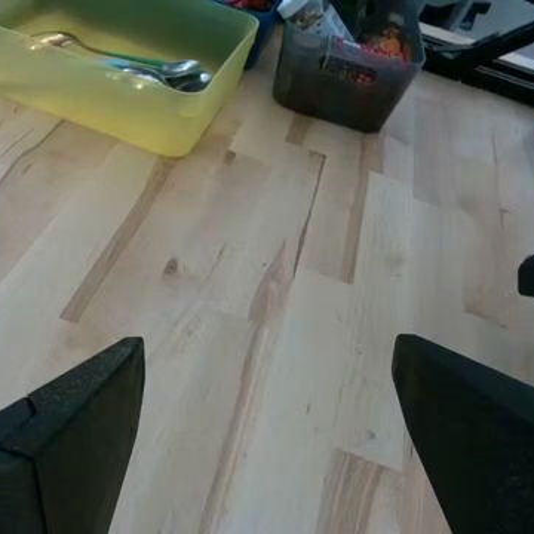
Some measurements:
To slide the yellow bin at 54,79 away from the centre of the photo, which side of it should you push on, left or right? right
Placing a thin print of this photo face up on a lightbox and looking down, which side would the yellow bin at 54,79 appear on: right or left? left
To push the dark bin at 350,103 aside, should the gripper travel along the left or right part of the frame? right
Scanning the photo from its right edge to its left, does the centre come after or before the dark bin at 350,103? after
